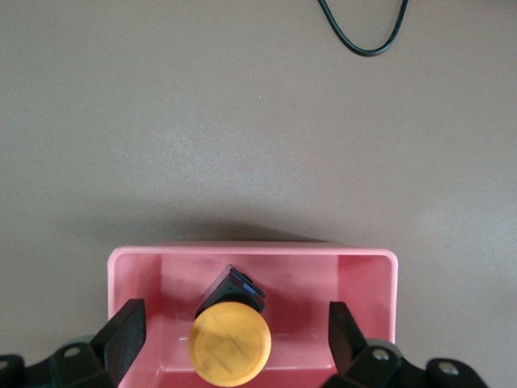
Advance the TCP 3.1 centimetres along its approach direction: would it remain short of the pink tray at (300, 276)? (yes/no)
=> yes
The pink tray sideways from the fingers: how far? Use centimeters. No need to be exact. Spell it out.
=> four centimetres right
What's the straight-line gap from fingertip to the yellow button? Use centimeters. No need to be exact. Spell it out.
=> two centimetres
